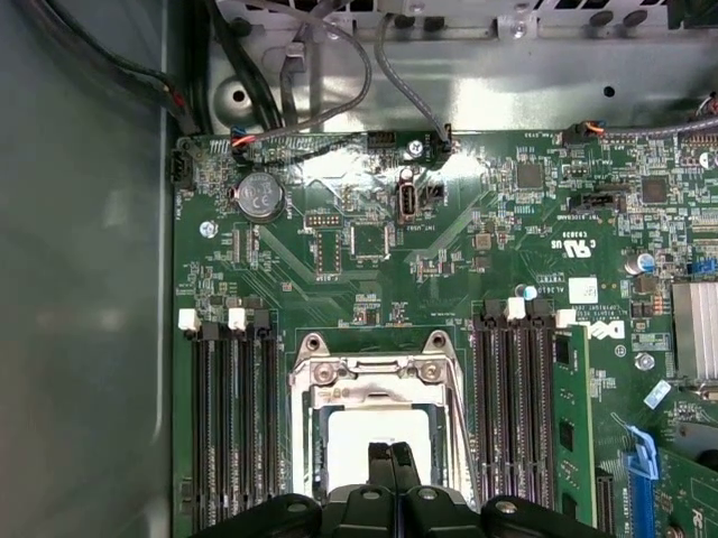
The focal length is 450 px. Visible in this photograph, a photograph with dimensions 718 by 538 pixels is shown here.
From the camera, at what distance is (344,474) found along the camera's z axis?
185 mm

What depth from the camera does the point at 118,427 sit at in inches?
6.21

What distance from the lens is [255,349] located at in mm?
194

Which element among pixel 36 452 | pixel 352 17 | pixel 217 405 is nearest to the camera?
pixel 36 452

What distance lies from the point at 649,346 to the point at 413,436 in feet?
0.376

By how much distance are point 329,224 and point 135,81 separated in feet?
0.303

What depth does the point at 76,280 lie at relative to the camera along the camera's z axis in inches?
5.33

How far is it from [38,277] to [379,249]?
5.00 inches

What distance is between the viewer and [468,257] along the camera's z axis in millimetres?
201

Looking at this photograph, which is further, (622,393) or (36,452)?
(622,393)

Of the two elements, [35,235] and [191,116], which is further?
[191,116]

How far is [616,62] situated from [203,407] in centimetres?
25.8

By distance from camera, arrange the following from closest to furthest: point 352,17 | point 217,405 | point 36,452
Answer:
1. point 36,452
2. point 217,405
3. point 352,17

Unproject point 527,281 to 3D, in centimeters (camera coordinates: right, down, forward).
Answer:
(7.7, 0.3, 20.0)

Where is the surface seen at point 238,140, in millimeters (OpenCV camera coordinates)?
(-50, -56, 184)

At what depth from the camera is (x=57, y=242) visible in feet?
0.416

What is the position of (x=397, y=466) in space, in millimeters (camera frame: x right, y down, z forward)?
(12, 56, 128)

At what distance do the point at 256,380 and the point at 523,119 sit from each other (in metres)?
0.178

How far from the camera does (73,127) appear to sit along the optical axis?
0.135 m

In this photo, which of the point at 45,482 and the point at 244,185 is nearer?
the point at 45,482

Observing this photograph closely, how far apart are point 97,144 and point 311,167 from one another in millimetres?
87

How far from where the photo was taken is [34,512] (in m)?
0.115

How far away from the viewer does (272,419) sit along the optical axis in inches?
7.57
